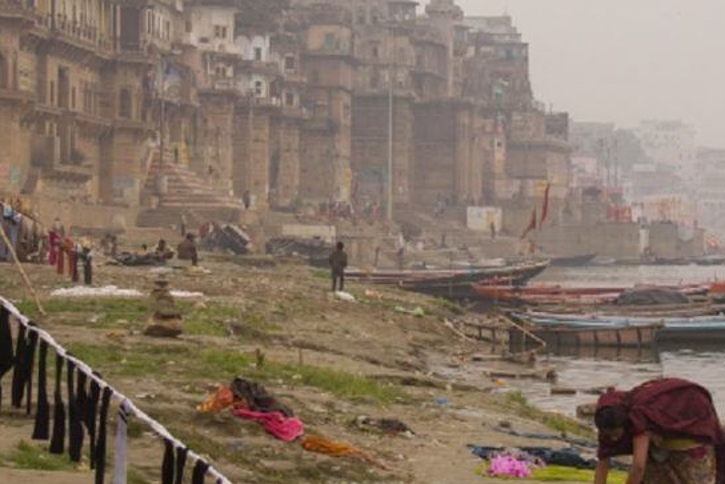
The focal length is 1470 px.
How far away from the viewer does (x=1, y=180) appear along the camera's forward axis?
44.1 metres

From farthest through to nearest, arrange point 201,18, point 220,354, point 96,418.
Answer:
point 201,18
point 220,354
point 96,418

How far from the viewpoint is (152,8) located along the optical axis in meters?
61.0

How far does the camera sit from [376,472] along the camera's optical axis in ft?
42.8

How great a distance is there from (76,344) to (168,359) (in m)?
1.12

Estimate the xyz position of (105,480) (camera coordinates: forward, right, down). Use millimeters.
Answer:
(9983, -1722, 1604)

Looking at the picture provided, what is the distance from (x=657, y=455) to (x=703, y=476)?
0.31m

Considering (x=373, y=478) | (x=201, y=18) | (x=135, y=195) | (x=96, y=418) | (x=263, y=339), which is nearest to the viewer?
(x=96, y=418)

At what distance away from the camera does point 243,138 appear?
7727 centimetres

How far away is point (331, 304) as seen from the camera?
34.4m

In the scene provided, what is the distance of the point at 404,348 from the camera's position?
30.3 metres

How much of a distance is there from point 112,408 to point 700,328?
1282 inches

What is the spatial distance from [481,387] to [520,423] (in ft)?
21.2

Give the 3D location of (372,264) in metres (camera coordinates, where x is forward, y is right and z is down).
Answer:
(74.61, 0.51, 1.15)

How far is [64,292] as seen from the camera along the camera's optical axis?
26.0 meters

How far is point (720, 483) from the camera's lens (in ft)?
30.6

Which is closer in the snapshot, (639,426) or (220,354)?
(639,426)

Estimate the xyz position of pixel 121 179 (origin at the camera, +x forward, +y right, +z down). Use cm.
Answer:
(5591, -906, -236)

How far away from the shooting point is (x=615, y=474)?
14777mm

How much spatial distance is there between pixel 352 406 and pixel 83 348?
319 cm

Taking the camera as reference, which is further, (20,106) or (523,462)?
(20,106)

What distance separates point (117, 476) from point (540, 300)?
138ft

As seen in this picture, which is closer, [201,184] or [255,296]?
[255,296]
